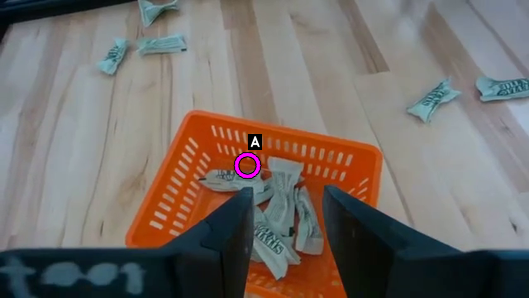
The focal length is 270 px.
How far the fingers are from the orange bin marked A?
Approximately 144 mm.
